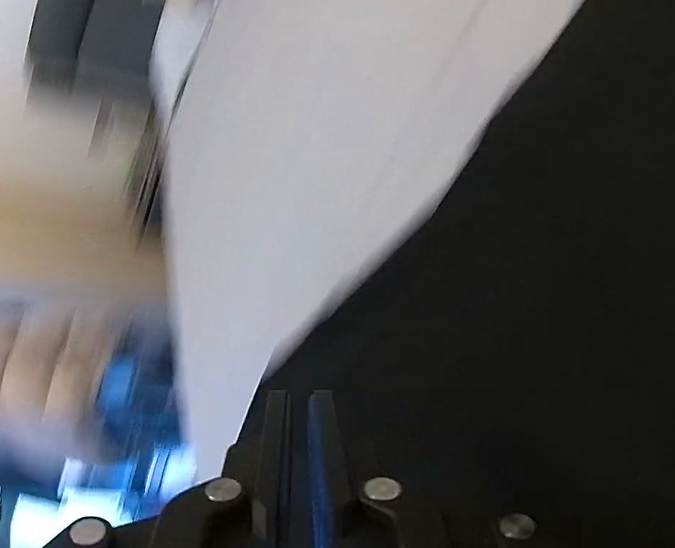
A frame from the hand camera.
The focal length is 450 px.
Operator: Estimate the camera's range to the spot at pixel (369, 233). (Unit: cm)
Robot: 28.6 cm.
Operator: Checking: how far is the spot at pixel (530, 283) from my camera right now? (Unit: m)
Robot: 0.171 m.
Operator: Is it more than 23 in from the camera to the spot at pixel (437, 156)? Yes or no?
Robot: No.
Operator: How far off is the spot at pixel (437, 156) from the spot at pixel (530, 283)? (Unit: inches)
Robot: 4.1 in.
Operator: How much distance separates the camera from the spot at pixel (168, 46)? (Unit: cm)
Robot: 124.9 cm.
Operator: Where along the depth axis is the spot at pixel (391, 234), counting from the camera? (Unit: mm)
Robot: 267 mm.
